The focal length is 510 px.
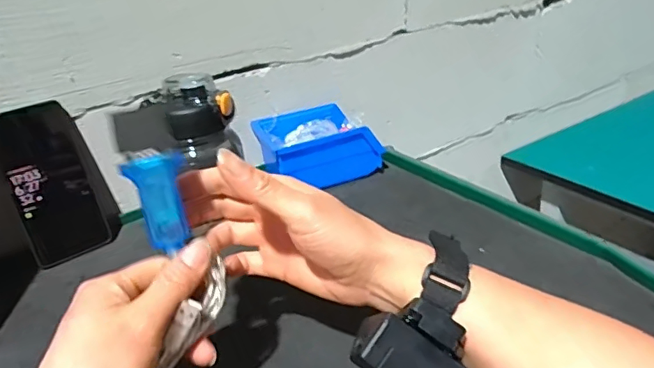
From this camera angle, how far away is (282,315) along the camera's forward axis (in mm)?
436

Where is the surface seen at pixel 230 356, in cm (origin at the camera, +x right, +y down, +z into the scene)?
(-7.5, 13.4, 39.8)

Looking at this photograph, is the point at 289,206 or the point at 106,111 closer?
the point at 289,206

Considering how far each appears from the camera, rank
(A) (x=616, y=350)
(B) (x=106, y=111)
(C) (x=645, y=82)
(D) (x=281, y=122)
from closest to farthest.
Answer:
(A) (x=616, y=350)
(B) (x=106, y=111)
(D) (x=281, y=122)
(C) (x=645, y=82)

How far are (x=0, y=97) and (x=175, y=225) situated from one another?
31.5 cm

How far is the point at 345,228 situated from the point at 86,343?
0.486 feet

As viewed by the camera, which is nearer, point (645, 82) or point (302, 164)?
point (302, 164)

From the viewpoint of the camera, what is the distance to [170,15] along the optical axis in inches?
22.45

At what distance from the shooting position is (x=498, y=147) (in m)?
0.968

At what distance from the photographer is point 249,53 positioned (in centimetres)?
63.4

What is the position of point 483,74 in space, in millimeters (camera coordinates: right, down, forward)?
(268, -188, 880)

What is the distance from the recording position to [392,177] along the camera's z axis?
0.641m

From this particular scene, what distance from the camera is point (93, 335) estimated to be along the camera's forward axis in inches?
9.84

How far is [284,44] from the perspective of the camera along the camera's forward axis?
649mm

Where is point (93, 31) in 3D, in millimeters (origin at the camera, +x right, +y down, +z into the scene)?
(-242, -159, 533)

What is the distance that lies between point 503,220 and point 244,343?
287 millimetres

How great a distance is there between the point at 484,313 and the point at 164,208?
0.659 feet

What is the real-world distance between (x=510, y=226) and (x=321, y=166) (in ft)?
0.734

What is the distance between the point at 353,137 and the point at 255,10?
0.638 ft

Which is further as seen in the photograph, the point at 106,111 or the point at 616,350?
the point at 106,111

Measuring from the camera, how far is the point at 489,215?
21.28 inches

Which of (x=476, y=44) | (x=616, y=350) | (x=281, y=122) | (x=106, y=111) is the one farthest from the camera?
(x=476, y=44)

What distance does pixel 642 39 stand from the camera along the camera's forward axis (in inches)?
44.33
